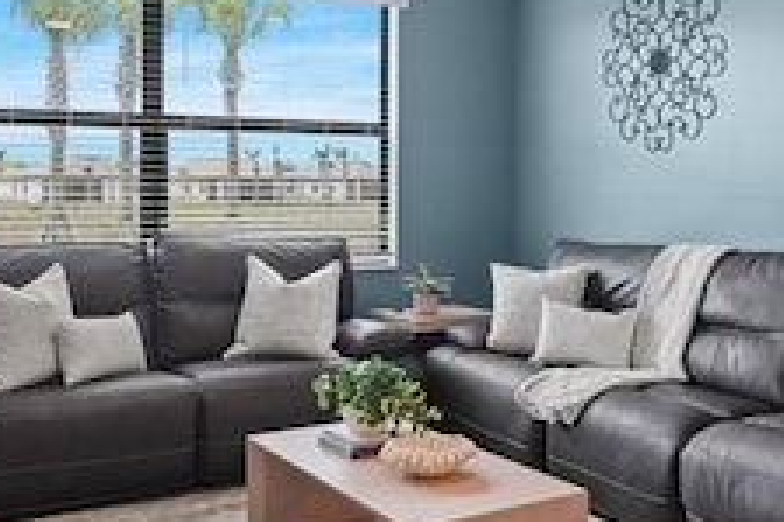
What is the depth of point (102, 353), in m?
4.170
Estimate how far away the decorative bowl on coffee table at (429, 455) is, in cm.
313.6
